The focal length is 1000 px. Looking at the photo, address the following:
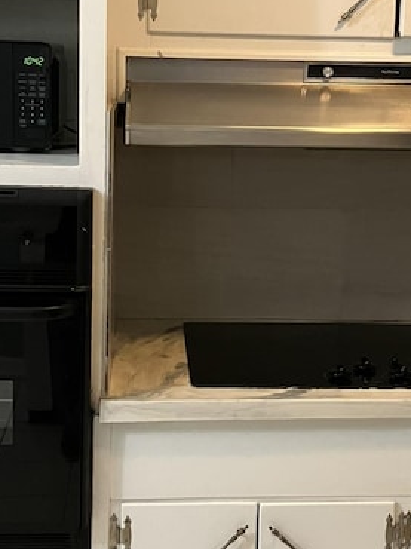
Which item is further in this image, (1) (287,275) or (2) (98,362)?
(1) (287,275)

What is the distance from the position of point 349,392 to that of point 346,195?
0.66m

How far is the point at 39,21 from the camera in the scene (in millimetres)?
2293

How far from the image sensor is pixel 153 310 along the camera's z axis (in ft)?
8.31

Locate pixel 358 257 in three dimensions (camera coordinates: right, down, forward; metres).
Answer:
(0.39, -0.04, 2.53)

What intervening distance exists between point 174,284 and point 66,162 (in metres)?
0.67

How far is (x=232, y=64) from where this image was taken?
2.09m

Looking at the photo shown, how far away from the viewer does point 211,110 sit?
6.53 ft

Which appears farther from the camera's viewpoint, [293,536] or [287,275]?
[287,275]

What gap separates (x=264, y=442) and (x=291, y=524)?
7.0 inches

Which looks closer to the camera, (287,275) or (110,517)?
(110,517)

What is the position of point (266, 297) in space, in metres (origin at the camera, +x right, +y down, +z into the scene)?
(0.15, 0.06, 2.54)

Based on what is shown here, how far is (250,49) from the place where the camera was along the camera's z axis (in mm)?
2086

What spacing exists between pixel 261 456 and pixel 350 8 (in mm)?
940

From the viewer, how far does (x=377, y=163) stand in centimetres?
249

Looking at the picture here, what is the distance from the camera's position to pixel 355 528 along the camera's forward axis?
80.5 inches

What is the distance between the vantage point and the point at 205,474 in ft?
6.61

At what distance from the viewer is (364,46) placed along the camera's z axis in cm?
209

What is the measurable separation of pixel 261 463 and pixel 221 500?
0.36 ft

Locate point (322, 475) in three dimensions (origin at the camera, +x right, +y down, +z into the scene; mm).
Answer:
(235, 400, 2027)

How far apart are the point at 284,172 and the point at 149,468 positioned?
85 centimetres
